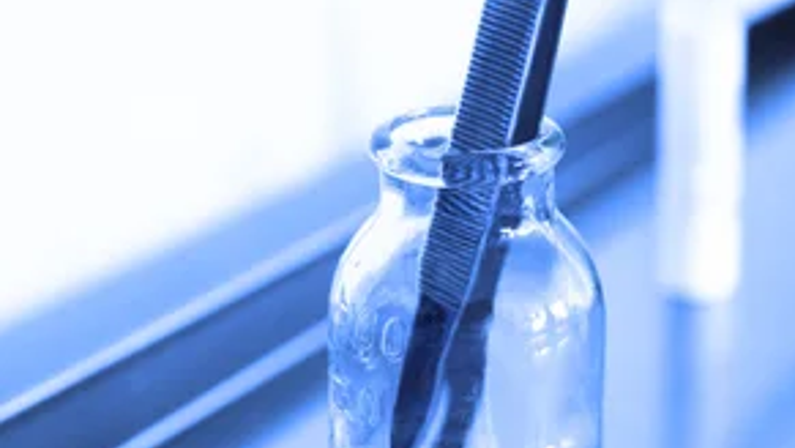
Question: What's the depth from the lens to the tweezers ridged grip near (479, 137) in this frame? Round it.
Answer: Maybe 50 cm.

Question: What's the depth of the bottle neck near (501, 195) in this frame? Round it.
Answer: Maybe 50 cm.

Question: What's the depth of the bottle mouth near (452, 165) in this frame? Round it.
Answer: Maybe 50 cm.

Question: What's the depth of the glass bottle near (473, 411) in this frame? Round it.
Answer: Maybe 51 cm.

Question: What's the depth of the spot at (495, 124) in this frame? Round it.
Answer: Maybe 50 cm.

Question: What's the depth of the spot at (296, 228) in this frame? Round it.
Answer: Maybe 63 cm.

